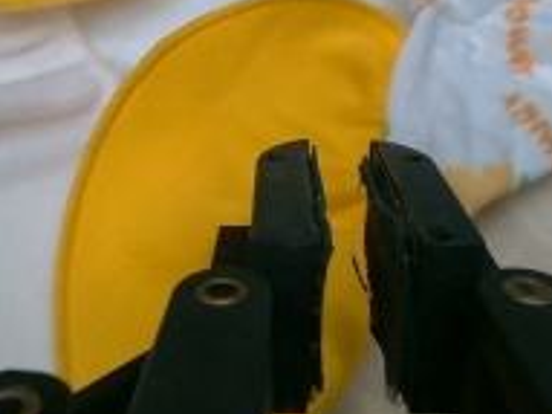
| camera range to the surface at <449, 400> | 76 millimeters. |
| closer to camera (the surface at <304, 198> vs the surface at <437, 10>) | The surface at <304, 198>. |
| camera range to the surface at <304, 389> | 78 millimeters. |
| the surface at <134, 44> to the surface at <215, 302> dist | 122 millimeters. |
